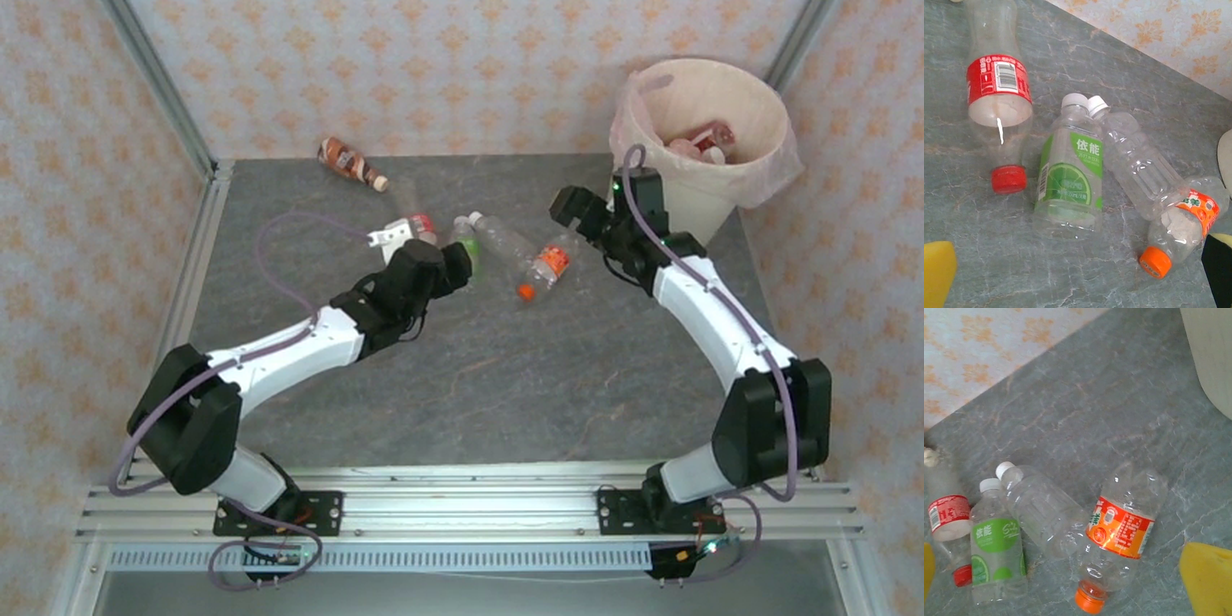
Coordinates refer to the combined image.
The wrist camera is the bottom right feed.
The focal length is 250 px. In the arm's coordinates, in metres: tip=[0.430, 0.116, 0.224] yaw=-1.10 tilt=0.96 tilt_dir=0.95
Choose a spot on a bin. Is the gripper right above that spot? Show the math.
Bin: pixel (1227, 359)
Spot straight below the gripper: (1166, 554)
Error right in the image ≈ 0.079 m
Error up in the image ≈ 0.124 m
Image right, in the arm's axes = (cos(yaw), sin(yaw)) = (cos(-1.10), sin(-1.10)) = (0.454, -0.891)
Image up, in the arm's axes = (-sin(yaw), cos(yaw)) = (0.891, 0.454)
Move = error right × image right + error up × image up = 0.079 × (0.454, -0.891) + 0.124 × (0.891, 0.454) = (0.146, -0.014) m
New position = tip + move = (0.430, 0.116) + (0.146, -0.014) = (0.576, 0.102) m
Distance to move = √(0.146² + (-0.014)²) = 0.147 m
Lined up (within 0.02 m)? 0.147 ≥ 0.02, so no
